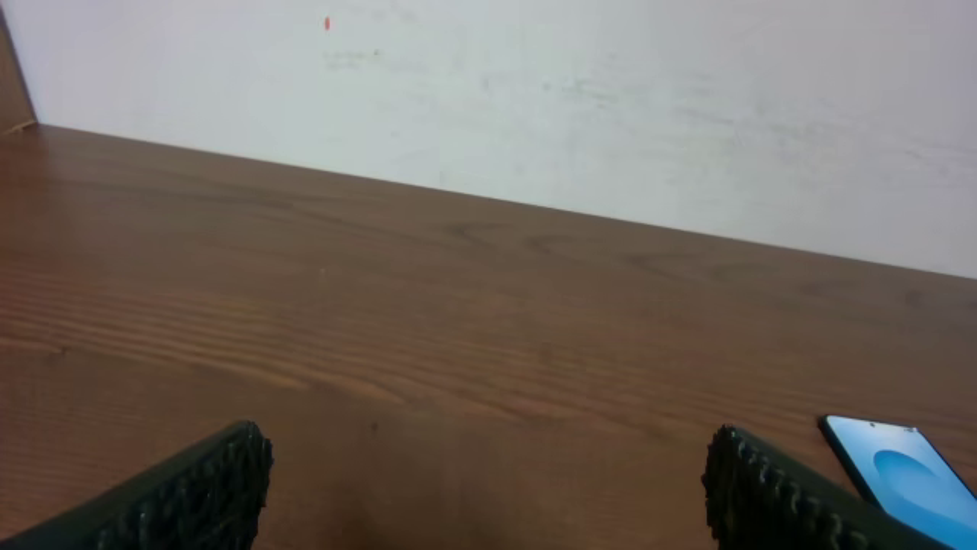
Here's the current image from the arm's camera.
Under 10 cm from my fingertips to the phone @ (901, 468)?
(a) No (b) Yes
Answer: a
